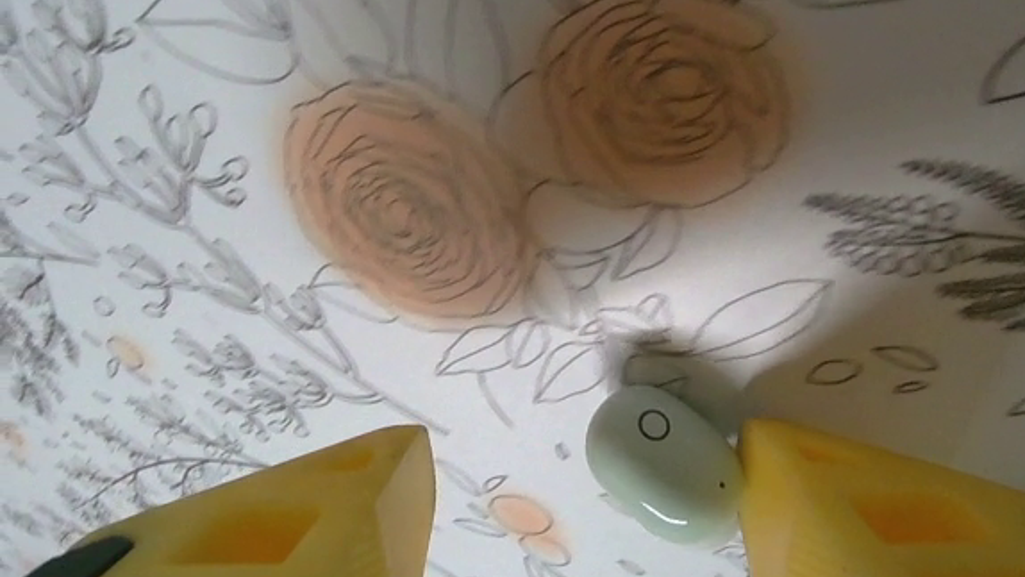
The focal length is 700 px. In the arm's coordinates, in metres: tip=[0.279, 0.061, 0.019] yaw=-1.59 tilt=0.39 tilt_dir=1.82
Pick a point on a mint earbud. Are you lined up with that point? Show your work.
Mint earbud: at (665, 463)
Where the gripper would land: (586, 453)
Error right in the picture ≈ 0.011 m
Error up in the picture ≈ 0.003 m
Picture right, in the arm's axes = (cos(yaw), sin(yaw)) = (cos(-1.59), sin(-1.59)) = (-0.019, -1.000)
Picture up, in the arm's axes = (-sin(yaw), cos(yaw)) = (1.000, -0.019)
Move = error right × picture right + error up × picture up = 0.011 × (-0.019, -1.000) + 0.003 × (1.000, -0.019) = (0.003, -0.011) m
Goal = tip + move = (0.279, 0.061) + (0.003, -0.011) = (0.282, 0.050) m
Distance to move = √(0.003² + (-0.011)²) = 0.011 m
Lined up (within 0.02 m)? 0.011 < 0.02, so yes
